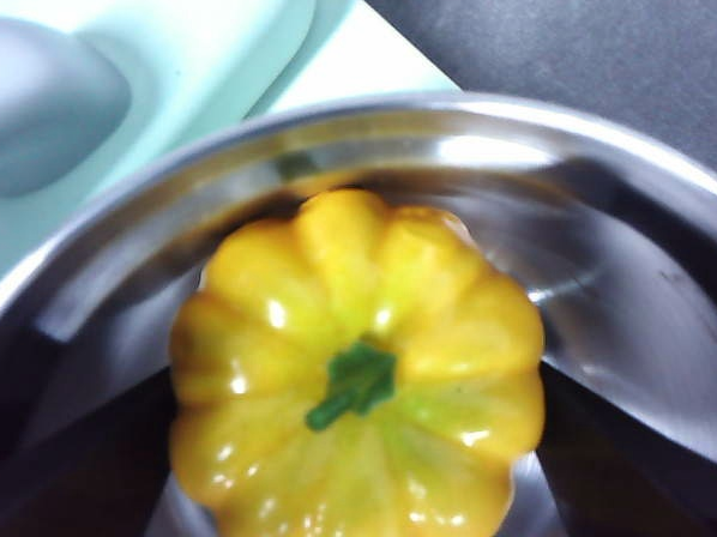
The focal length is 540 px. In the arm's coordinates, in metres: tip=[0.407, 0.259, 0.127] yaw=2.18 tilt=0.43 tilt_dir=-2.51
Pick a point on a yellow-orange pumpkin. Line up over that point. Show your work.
Yellow-orange pumpkin: at (356, 368)
Spot straight below the gripper: (359, 377)
Gap right in the image ≈ -0.001 m
Gap up in the image ≈ 0.008 m
Image right, in the arm's axes = (cos(yaw), sin(yaw)) = (cos(2.18), sin(2.18)) = (-0.572, 0.820)
Image up, in the arm's axes = (-sin(yaw), cos(yaw)) = (-0.820, -0.572)
Move = gap right × image right + gap up × image up = -0.001 × (-0.572, 0.820) + 0.008 × (-0.820, -0.572) = (-0.006, -0.005) m
Goal = tip + move = (0.407, 0.259) + (-0.006, -0.005) = (0.401, 0.254) m
Distance to move = √((-0.006)² + (-0.005)²) = 0.008 m
Lined up to begin with (within 0.02 m)? 0.008 < 0.02, so yes
